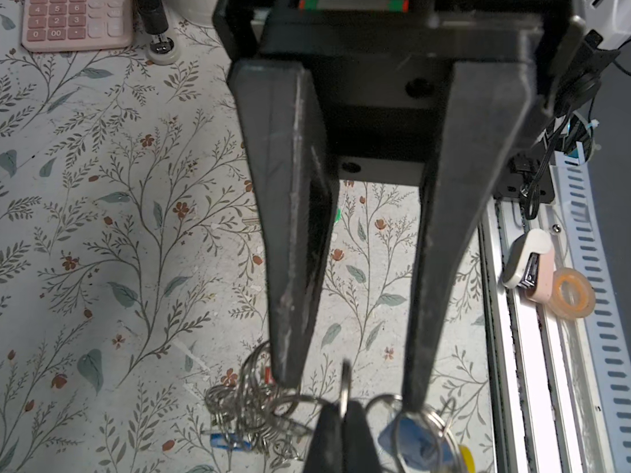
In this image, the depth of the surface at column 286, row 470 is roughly 33 cm.
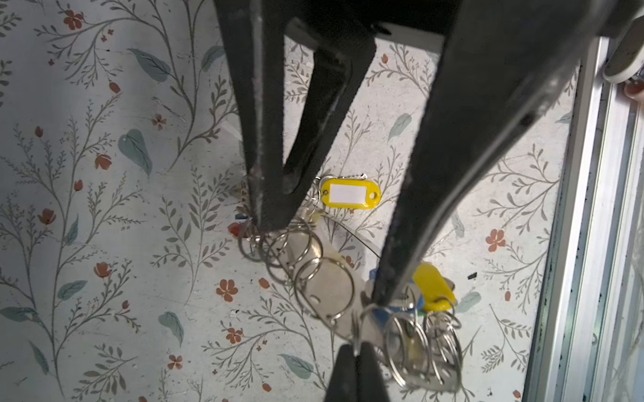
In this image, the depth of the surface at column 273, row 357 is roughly 28 cm.
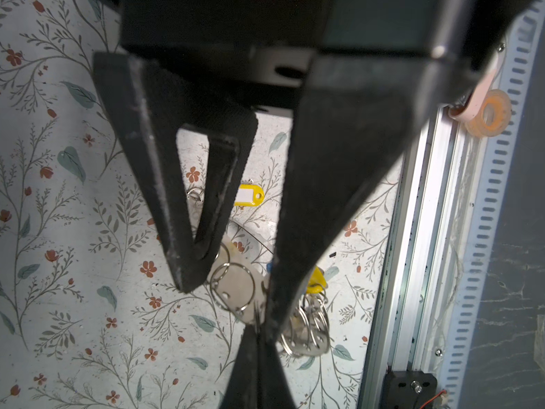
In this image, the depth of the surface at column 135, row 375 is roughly 25 cm.
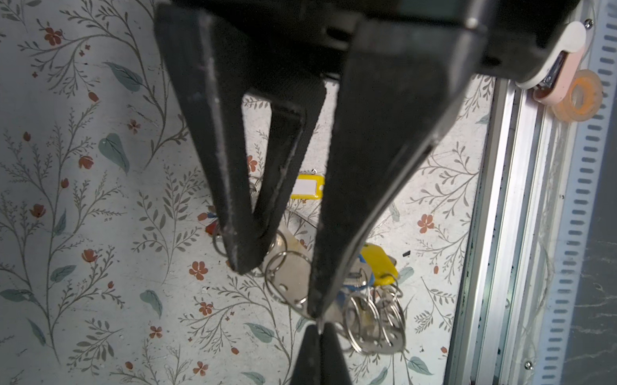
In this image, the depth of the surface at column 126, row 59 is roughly 23 cm.
